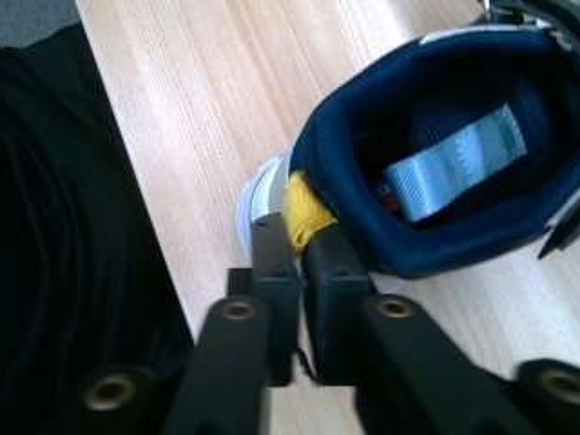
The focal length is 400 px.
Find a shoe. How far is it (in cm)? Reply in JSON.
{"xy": [463, 154], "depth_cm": 12.6}
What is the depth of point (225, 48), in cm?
22.2
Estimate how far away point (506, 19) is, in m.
0.121
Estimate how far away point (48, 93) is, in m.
0.311
